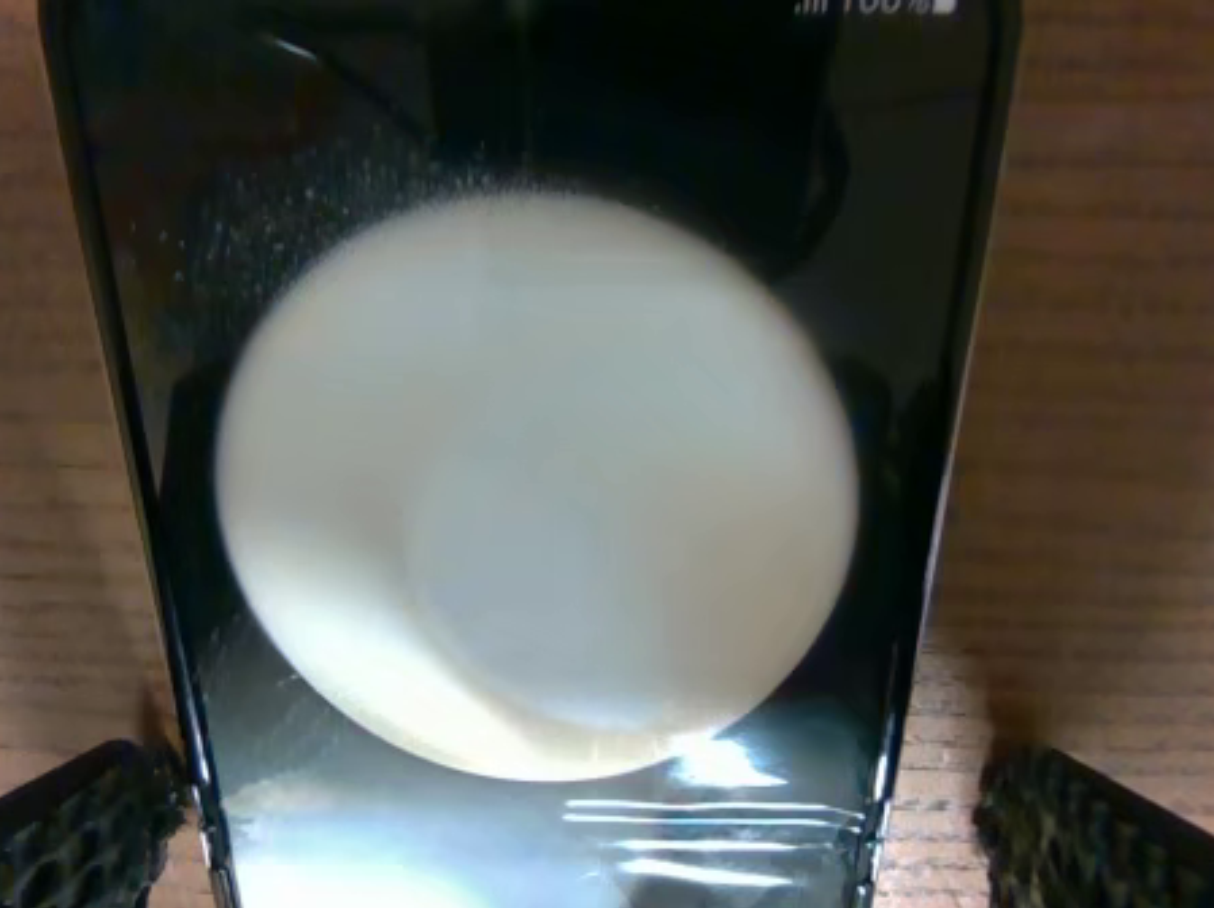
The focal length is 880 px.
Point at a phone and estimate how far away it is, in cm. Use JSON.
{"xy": [782, 120], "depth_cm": 6.4}
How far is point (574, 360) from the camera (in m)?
0.069
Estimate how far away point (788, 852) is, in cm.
9.2
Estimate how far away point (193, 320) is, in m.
0.071
